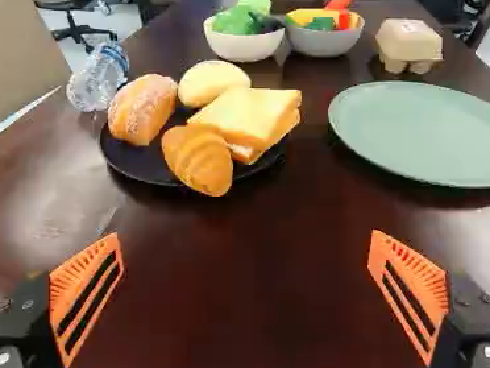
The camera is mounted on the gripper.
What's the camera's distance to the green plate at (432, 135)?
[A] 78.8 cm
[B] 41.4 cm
B
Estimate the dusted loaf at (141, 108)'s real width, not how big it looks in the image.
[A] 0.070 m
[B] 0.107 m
A
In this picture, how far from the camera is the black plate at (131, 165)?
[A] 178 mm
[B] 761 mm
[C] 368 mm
C
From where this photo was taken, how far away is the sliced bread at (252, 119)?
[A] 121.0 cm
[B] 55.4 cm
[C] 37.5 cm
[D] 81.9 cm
C
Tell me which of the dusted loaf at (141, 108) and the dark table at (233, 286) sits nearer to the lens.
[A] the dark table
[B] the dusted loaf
A
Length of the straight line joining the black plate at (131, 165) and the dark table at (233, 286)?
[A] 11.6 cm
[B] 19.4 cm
B
